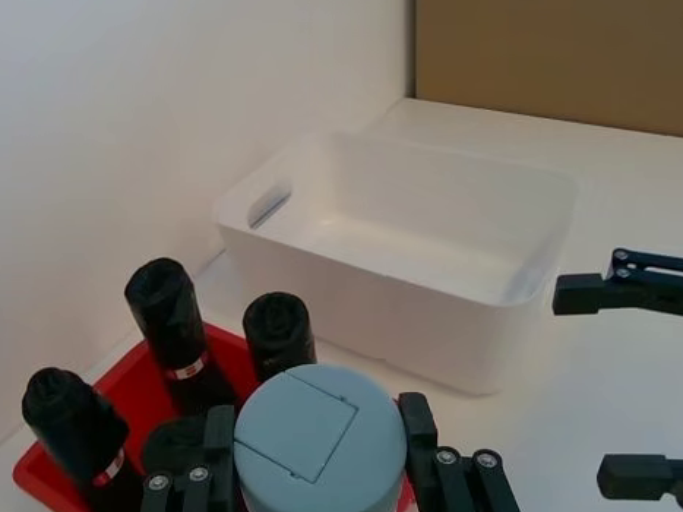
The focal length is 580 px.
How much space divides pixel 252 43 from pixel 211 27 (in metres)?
0.07

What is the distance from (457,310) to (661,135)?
0.55 m

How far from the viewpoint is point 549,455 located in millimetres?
447

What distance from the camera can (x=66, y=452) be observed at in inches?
12.83

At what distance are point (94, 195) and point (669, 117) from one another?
72.5 cm

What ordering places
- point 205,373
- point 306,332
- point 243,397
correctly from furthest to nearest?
1. point 243,397
2. point 205,373
3. point 306,332

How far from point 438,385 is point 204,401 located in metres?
0.20

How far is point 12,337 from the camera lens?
46.5 cm

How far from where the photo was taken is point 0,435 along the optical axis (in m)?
0.48

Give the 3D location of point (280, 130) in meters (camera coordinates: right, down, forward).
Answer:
(-0.077, -0.155, 0.706)

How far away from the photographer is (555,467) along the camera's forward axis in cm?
43.9

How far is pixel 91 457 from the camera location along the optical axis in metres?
0.34

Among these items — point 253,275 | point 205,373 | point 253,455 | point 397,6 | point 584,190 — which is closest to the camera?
point 253,455

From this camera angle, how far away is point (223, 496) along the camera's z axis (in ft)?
0.51

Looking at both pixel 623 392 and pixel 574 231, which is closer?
pixel 623 392

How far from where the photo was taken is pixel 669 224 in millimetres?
653

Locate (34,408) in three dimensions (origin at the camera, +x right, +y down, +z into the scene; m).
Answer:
(-0.171, 0.085, 0.310)

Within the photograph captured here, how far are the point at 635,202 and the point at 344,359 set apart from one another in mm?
402

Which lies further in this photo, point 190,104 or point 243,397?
point 190,104

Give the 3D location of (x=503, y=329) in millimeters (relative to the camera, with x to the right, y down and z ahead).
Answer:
(115, 53, 425)

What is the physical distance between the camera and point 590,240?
0.64 metres

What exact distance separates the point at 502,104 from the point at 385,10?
228 millimetres

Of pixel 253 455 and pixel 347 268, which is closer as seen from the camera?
pixel 253 455
